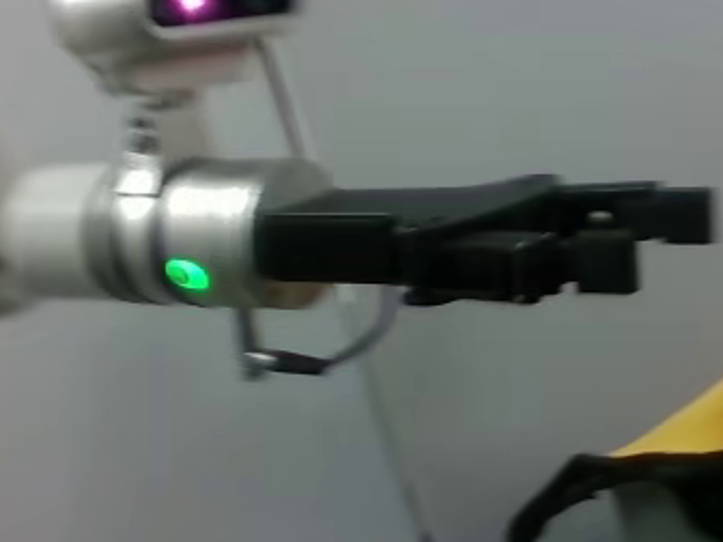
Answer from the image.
1. depth of the spot at pixel (164, 383)
Give it in millimetres. Leave out the unit.
672
2. Looking at this photo, what's the depth of the spot at pixel (614, 528)? Give it in millimetres. Leave out the unit.
682
3. Depth estimate for the spot at pixel (530, 502), please. Give it in millimetres. Leave out the unit.
622
4. Say the depth of the spot at pixel (457, 155). Give it in millimetres. Leave out the unit.
690
5. What's the camera's distance to the spot at pixel (665, 332)? Give it in millimetres. Leave out the unit.
692
